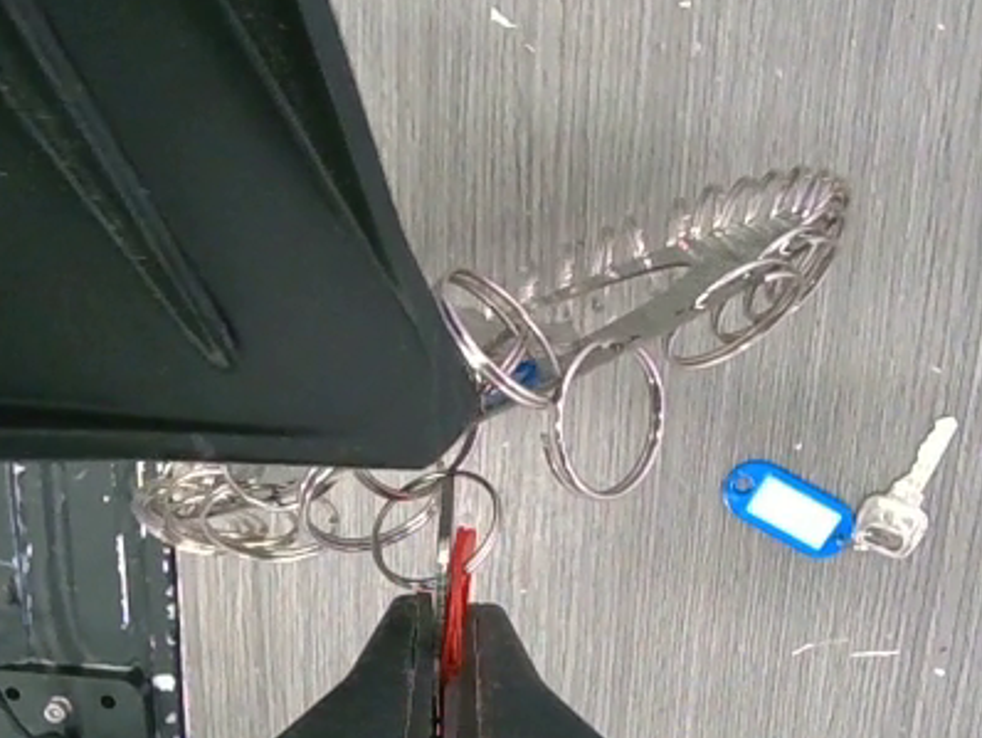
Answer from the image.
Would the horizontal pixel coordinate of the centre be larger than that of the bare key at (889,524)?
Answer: No.
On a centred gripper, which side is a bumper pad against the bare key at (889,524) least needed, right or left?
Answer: Left.
